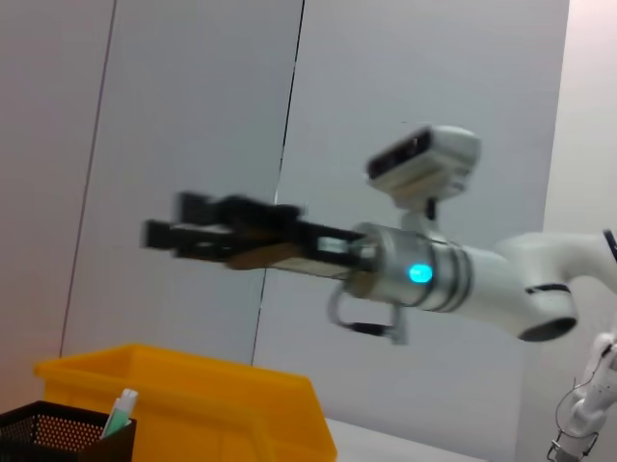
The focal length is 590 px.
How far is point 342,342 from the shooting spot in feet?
2.970

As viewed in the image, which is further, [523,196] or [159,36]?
[523,196]

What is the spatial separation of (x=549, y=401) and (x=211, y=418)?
7.060 ft

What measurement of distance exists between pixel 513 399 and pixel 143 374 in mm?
517

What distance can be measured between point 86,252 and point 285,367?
0.432 m

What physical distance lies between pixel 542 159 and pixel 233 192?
44.0 cm

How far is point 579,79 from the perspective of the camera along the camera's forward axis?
2270 mm

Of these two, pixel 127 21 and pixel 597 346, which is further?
pixel 597 346

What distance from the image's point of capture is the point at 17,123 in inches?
20.04

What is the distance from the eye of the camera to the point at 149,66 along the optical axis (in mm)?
656

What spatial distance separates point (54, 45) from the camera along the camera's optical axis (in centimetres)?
53.7

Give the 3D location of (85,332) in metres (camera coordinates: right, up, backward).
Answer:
(-0.221, -0.101, -0.604)

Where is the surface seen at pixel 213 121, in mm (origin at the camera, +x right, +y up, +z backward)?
(-117, 148, -778)

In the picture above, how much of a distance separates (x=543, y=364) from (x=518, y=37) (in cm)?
172.4

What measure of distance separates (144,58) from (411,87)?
43.2 centimetres

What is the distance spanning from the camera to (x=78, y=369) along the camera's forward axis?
49.2cm

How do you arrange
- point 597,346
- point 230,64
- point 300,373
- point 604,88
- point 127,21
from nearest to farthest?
1. point 127,21
2. point 230,64
3. point 300,373
4. point 597,346
5. point 604,88

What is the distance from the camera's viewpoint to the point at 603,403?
1725 mm

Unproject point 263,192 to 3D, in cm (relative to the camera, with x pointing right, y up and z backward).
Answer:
(-6.1, 6.4, -92.5)

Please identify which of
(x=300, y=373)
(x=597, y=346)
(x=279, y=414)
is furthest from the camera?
(x=597, y=346)

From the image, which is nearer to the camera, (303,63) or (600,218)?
(303,63)

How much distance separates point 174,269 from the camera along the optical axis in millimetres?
728

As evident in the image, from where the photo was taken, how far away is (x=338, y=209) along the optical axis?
0.927 metres
